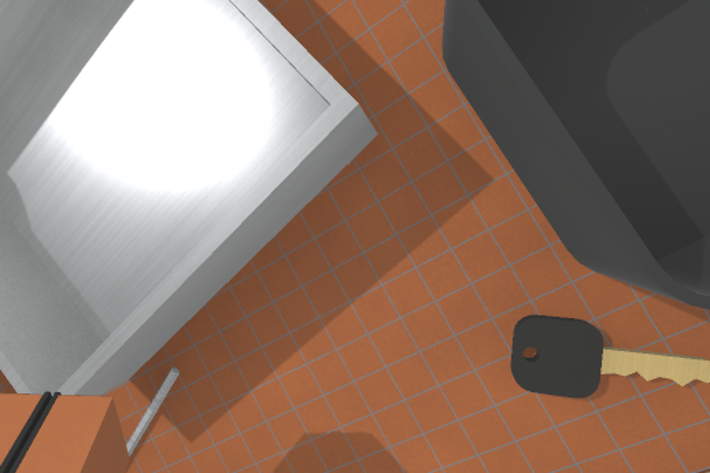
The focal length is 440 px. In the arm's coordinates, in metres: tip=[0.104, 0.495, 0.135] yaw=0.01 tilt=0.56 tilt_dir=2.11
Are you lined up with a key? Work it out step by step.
Key: pixel (585, 358)
Going straight down, the gripper lands at: (196, 348)
Offset right in the picture ≈ 0.113 m
Offset up in the picture ≈ 0.012 m (measured parallel to the ground, though from here the point appears below the landing spot)
Picture right, in the arm's axes = (cos(yaw), sin(yaw)) = (cos(0.01), sin(0.01)) = (1.000, 0.010)
Picture up, in the arm's axes = (-sin(yaw), cos(yaw)) = (-0.010, 1.000)
Move = offset right × picture right + offset up × picture up = 0.113 × (1.000, 0.010) + 0.012 × (-0.010, 1.000) = (0.113, 0.013) m
New position = tip + move = (0.104, 0.495) + (0.113, 0.013) = (0.217, 0.508) m
Length of the move = √(0.113² + 0.013²) = 0.114 m
Lined up (within 0.02 m)? 0.114 ≥ 0.02, so no
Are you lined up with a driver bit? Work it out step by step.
Driver bit: pixel (152, 409)
Going straight down, the gripper lands at: (196, 348)
Offset right in the picture ≈ -0.014 m
Offset up in the picture ≈ -0.023 m
Picture right, in the arm's axes = (cos(yaw), sin(yaw)) = (cos(0.01), sin(0.01)) = (1.000, 0.010)
Picture up, in the arm's axes = (-sin(yaw), cos(yaw)) = (-0.010, 1.000)
Move = offset right × picture right + offset up × picture up = -0.014 × (1.000, 0.010) + (-0.023) × (-0.010, 1.000) = (-0.014, -0.023) m
New position = tip + move = (0.104, 0.495) + (-0.014, -0.023) = (0.090, 0.472) m
Length of the move = √((-0.014)² + (-0.023)²) = 0.027 m
Lined up (within 0.02 m)? 0.027 ≥ 0.02, so no
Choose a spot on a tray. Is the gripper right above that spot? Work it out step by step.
Tray: pixel (96, 166)
Going straight down, the gripper lands at: (196, 348)
Offset right in the picture ≈ -0.037 m
Offset up in the picture ≈ 0.060 m
Picture right, in the arm's axes = (cos(yaw), sin(yaw)) = (cos(0.01), sin(0.01)) = (1.000, 0.010)
Picture up, in the arm's axes = (-sin(yaw), cos(yaw)) = (-0.010, 1.000)
Move = offset right × picture right + offset up × picture up = -0.037 × (1.000, 0.010) + 0.060 × (-0.010, 1.000) = (-0.038, 0.060) m
New position = tip + move = (0.104, 0.495) + (-0.038, 0.060) = (0.066, 0.555) m
Length of the move = √((-0.038)² + 0.060²) = 0.071 m
Lined up (within 0.02 m)? 0.071 ≥ 0.02, so no
